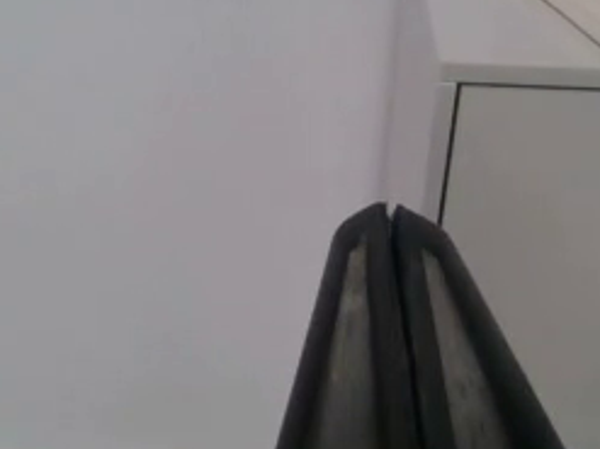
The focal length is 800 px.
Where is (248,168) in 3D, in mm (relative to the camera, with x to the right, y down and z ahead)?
(-38, -42, 604)

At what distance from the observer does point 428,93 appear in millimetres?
335

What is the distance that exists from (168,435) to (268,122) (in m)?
0.36

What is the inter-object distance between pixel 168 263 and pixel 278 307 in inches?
3.90

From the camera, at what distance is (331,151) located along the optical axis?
0.59 metres

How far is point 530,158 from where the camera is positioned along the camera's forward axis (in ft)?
1.08

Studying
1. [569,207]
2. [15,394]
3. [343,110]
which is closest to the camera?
[569,207]

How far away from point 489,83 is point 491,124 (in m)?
0.02

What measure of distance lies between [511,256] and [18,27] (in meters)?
0.38

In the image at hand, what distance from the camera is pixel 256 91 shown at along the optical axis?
1.874 ft

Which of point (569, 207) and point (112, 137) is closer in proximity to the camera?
point (569, 207)

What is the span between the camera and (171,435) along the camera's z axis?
776 millimetres

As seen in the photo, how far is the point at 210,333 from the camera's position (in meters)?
0.70

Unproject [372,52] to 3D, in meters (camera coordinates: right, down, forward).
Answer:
(0.050, -0.119, 0.551)

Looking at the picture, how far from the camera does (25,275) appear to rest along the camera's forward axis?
26.25 inches

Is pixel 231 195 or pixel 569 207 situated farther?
pixel 231 195

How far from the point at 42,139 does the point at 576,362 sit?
410 mm

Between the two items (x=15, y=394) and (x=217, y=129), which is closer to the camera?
(x=217, y=129)

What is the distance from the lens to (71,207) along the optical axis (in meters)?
0.63

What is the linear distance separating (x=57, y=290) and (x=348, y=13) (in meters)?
0.34

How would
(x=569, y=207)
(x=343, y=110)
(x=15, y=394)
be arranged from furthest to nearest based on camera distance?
(x=15, y=394) → (x=343, y=110) → (x=569, y=207)

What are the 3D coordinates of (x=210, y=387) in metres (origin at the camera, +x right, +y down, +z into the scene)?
(-0.084, 0.152, 0.736)

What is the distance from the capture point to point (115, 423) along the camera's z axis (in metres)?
0.77
